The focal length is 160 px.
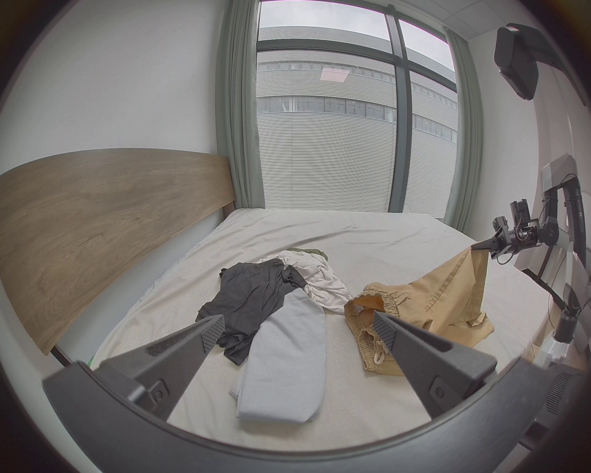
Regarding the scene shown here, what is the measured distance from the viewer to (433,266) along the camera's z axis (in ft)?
1.857

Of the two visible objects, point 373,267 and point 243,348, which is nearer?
point 243,348

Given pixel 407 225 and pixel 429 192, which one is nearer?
pixel 407 225

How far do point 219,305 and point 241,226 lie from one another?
670 millimetres

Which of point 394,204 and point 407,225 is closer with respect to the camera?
point 407,225

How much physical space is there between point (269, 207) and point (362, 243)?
1.001 metres

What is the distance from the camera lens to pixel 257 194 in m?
1.366

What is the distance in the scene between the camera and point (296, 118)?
1.241 metres

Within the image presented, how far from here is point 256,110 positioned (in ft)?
3.492

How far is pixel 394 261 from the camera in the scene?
2.057 feet

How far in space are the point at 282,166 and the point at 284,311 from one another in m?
1.319

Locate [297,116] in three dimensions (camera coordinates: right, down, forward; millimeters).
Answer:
(17, -1085, 1231)

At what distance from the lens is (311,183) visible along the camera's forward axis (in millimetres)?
1463

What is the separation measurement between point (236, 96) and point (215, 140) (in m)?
0.401

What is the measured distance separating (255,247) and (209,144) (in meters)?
0.941

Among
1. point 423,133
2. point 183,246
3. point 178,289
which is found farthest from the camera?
point 423,133

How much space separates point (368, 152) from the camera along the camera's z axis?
4.445ft

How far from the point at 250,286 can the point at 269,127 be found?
4.592ft

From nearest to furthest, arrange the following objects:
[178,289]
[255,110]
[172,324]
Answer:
[172,324]
[178,289]
[255,110]

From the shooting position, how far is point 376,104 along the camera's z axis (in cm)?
116.5

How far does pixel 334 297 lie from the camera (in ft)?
1.456

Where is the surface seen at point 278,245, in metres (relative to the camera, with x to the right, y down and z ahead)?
(-0.079, 0.040, 0.753)

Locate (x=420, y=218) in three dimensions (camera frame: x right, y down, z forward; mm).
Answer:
(1178, -173, 1269)
